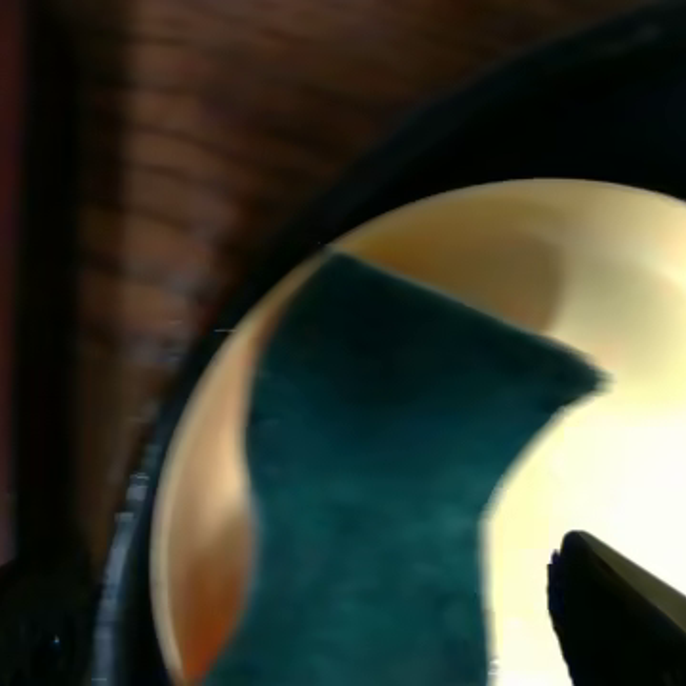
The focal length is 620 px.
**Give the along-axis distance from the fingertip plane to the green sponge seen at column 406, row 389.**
7.0 centimetres from the fingertips.

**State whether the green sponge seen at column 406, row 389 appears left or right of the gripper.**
Right, no doubt.

